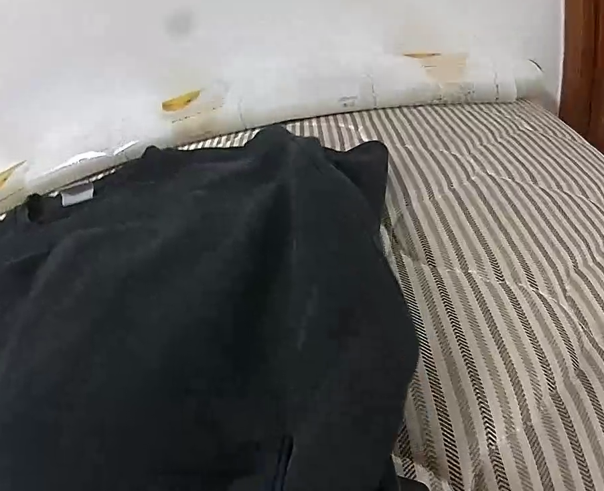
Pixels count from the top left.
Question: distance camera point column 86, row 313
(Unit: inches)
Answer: 6.4 inches or so.

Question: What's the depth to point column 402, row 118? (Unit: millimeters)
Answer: I'd estimate 358 millimeters.

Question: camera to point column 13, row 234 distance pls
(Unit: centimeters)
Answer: Looks like 31.7 centimeters.

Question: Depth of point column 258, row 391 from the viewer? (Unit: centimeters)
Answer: 13.5 centimeters, roughly.

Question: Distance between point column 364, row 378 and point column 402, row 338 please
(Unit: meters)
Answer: Approximately 0.020 meters.

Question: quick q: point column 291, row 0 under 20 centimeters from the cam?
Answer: no

